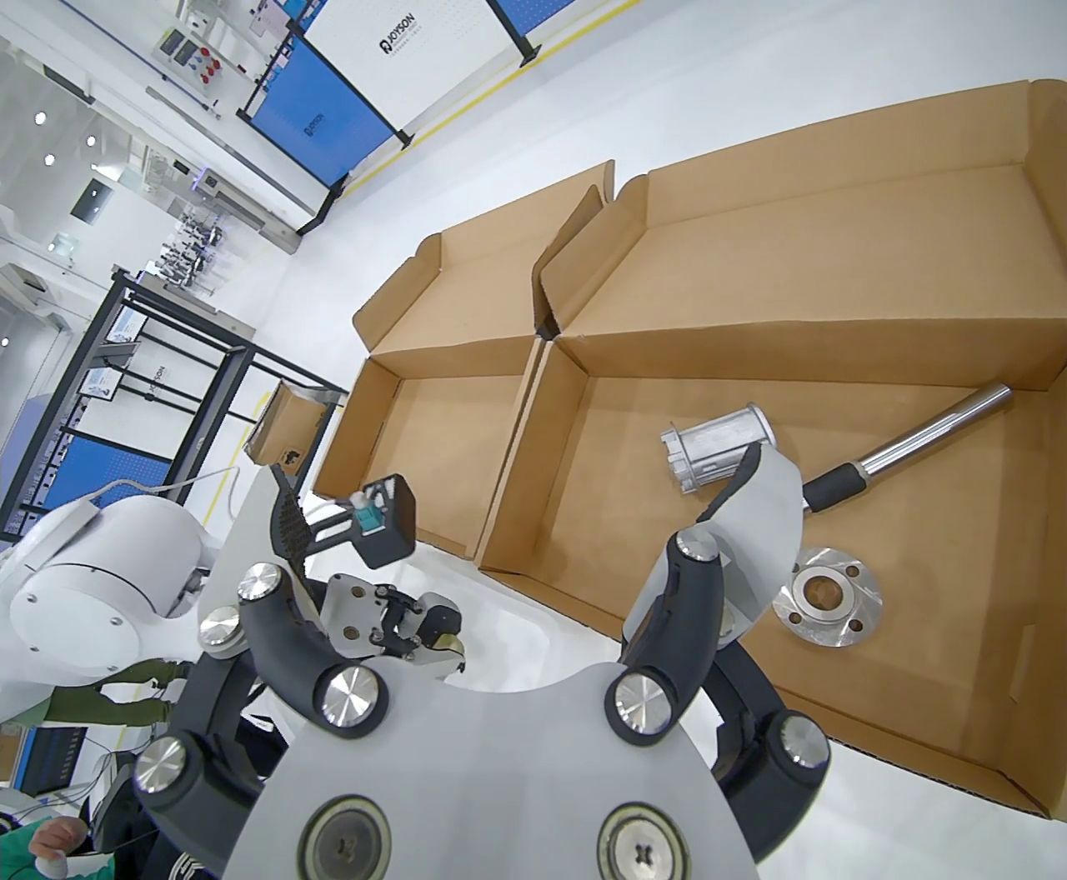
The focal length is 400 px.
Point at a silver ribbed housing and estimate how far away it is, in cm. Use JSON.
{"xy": [716, 446], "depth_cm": 25.7}
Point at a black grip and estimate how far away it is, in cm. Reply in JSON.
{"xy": [836, 487], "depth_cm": 23.2}
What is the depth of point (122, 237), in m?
3.92
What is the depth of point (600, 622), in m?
0.27
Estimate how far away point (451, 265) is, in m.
0.64
